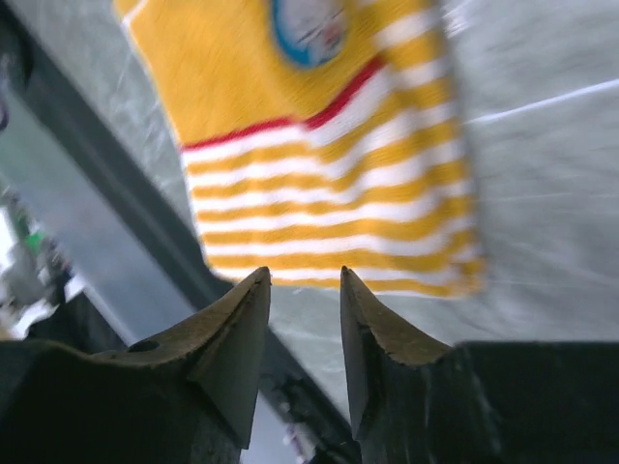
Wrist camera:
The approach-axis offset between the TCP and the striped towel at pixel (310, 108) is 0.056 m.
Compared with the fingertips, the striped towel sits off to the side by 0.002 m to the right.
